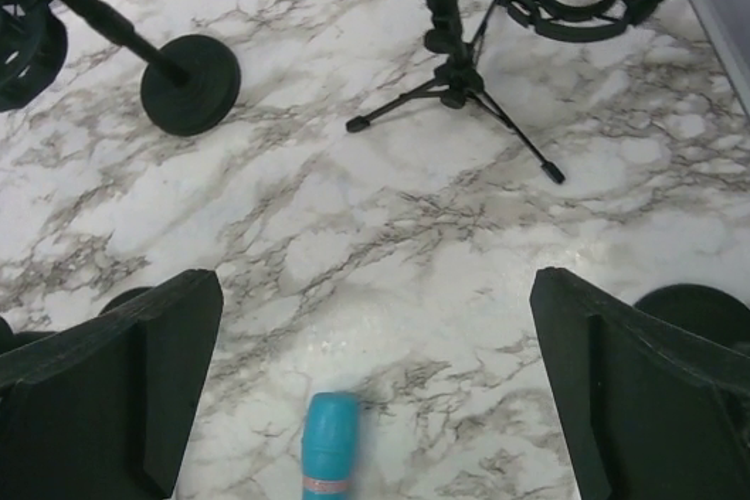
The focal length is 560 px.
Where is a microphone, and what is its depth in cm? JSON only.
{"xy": [332, 418], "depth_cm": 43.4}
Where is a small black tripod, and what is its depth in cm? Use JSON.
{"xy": [455, 84], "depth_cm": 45.1}
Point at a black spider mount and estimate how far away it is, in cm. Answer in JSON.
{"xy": [7, 46], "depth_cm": 38.0}
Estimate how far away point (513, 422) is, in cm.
44.4
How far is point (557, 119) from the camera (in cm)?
48.9
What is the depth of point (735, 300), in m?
0.416
